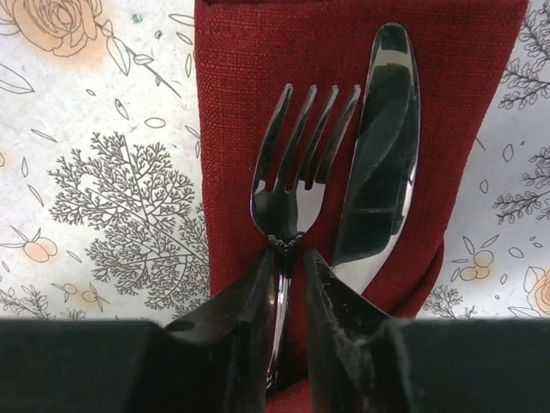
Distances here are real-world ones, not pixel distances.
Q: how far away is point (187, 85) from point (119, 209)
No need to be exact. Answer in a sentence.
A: I get 2in.
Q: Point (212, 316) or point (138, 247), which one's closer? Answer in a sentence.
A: Point (212, 316) is nearer.
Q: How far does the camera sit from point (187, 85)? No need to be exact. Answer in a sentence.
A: The depth is 5in.
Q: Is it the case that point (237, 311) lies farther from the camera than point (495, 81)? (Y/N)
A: N
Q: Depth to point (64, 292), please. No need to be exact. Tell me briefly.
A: 7in.
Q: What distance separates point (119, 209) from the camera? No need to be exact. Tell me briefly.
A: Depth: 6in.
